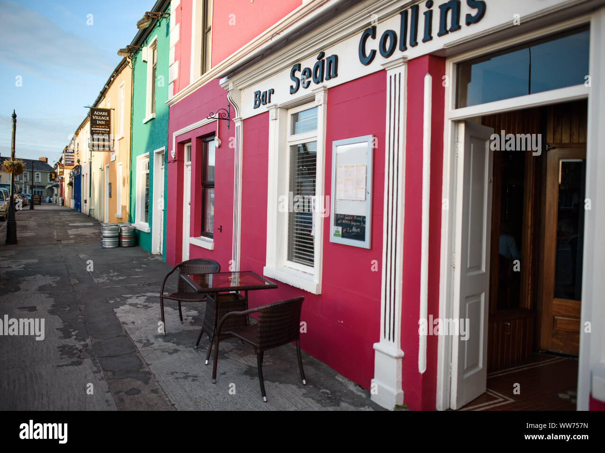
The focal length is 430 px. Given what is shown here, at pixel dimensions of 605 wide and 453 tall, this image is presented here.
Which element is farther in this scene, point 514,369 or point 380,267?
point 514,369

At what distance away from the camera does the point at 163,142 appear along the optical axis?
10.7 m

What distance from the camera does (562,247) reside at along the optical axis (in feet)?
16.7

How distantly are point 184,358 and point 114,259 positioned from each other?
7.03 metres

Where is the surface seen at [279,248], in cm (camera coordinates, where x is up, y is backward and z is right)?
(-29, -552, -30)

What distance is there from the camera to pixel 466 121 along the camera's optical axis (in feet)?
11.4

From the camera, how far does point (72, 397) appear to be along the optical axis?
144 inches

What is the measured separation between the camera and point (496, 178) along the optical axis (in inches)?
182

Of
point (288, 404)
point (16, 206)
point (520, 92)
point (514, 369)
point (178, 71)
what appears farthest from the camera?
point (16, 206)

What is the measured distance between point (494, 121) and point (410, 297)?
221 cm

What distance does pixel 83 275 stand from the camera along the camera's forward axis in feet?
28.9

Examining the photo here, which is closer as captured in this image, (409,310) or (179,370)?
(409,310)

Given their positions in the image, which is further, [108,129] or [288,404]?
[108,129]

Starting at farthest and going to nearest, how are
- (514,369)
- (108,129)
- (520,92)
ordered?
(108,129) > (514,369) > (520,92)

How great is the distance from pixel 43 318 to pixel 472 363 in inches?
212

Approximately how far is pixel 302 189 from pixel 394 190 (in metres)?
1.89

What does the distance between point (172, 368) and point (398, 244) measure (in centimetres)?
260

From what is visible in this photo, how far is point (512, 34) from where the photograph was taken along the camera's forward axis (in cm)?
292

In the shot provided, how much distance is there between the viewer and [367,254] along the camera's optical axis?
396 centimetres

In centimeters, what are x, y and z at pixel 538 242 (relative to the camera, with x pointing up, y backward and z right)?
(-19, -515, 284)

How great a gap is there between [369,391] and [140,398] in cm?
201

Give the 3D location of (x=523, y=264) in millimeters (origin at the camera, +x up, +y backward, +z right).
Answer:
(-455, -5077, 2616)

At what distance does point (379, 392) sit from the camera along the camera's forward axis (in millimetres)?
3654
